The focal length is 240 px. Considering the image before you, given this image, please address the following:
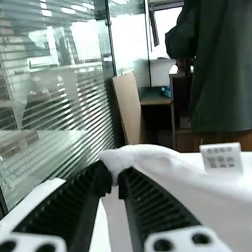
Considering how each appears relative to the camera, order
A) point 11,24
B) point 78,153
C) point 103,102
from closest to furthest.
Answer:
point 11,24, point 78,153, point 103,102

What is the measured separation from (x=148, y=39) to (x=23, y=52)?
1934mm

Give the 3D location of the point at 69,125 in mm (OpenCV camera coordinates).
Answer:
(-289, -1, 1213)

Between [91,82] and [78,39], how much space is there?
256mm

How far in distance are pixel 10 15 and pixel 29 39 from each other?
0.109 metres

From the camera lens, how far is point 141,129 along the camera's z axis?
7.419 feet

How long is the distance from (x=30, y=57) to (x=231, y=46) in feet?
2.532

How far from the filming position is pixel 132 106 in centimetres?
209.8

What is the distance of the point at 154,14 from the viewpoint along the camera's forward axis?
2.533 m

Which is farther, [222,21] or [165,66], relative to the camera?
[165,66]

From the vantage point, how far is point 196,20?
3.100ft

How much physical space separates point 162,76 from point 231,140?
185.6cm

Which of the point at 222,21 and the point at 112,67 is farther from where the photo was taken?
the point at 112,67

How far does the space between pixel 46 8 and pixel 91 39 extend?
422mm

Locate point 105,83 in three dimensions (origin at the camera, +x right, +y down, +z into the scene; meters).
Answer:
(-0.143, -0.291, 1.633)

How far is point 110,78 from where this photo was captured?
172.0 cm

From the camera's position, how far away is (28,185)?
3.021 ft

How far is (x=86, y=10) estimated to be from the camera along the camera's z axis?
1404 millimetres

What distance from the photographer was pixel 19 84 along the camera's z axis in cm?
89.4

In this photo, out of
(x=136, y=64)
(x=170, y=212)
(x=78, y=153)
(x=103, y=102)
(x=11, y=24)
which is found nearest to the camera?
(x=170, y=212)

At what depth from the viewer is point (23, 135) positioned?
2.974ft

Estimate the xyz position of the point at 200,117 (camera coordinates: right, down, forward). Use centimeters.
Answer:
(32.1, -3.7, 102.7)

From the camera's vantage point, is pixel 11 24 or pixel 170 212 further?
pixel 11 24
